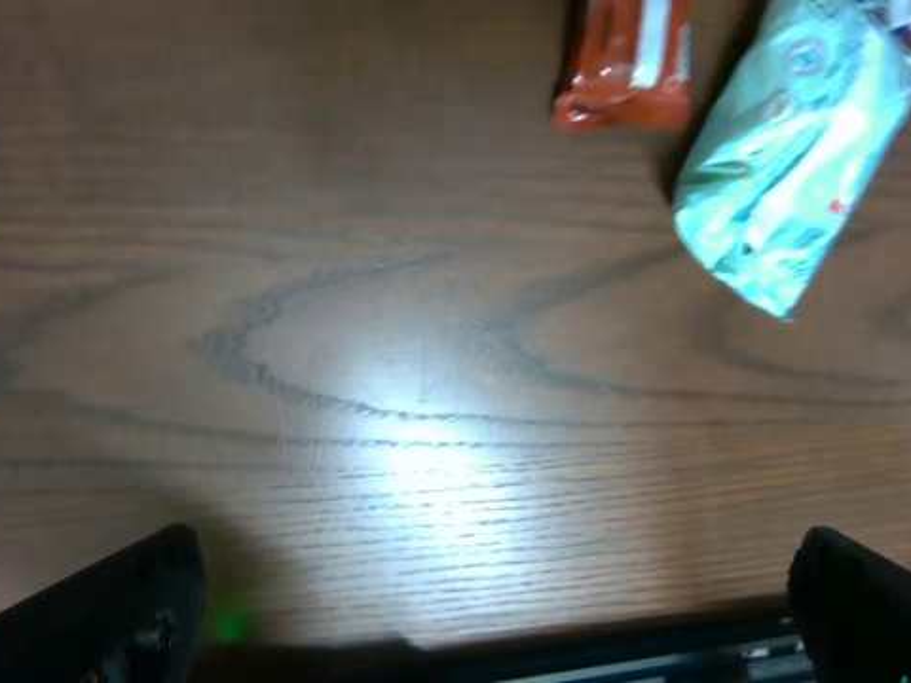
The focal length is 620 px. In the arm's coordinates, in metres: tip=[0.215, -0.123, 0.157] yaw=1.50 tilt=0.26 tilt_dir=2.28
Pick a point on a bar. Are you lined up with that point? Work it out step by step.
Bar: pixel (627, 59)
Where the gripper would land: (416, 312)
Error right in the picture ~ 0.075 m
Error up in the picture ~ 0.097 m
Picture right, in the arm's axes = (cos(yaw), sin(yaw)) = (cos(1.50), sin(1.50)) = (0.071, 0.997)
Picture up, in the arm's axes = (-sin(yaw), cos(yaw)) = (-0.997, 0.071)
Move = error right * picture right + error up * picture up = 0.075 * (0.071, 0.997) + 0.097 * (-0.997, 0.071) = (-0.091, 0.082) m
Target = tip + move = (0.215, -0.123) + (-0.091, 0.082) = (0.124, -0.041) m
Distance to move = sqrt((-0.091)**2 + 0.082**2) = 0.122 m
Lined up (within 0.02 m)? 0.122 >= 0.02, so no
